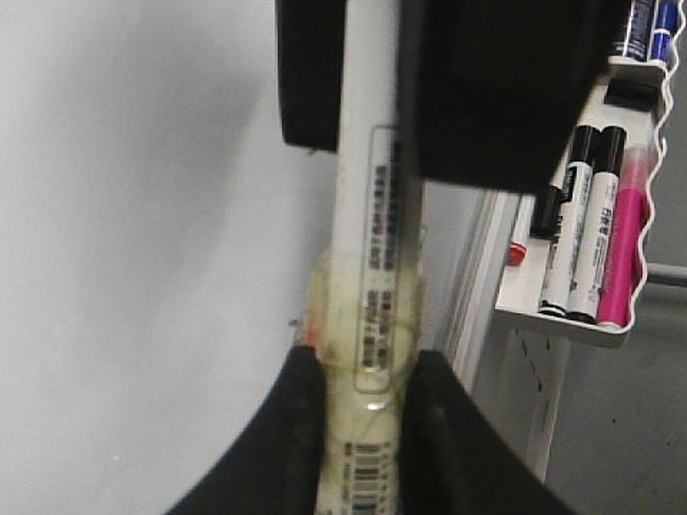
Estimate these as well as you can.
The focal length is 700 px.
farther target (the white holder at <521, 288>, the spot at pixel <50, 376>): white holder at <521, 288>
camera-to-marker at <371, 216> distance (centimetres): 10.4
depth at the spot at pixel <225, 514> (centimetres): 7.2
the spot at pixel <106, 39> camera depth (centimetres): 19.0
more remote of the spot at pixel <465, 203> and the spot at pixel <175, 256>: spot at pixel <465, 203>
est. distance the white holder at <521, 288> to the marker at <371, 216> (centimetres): 33.1
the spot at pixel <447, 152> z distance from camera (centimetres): 8.5
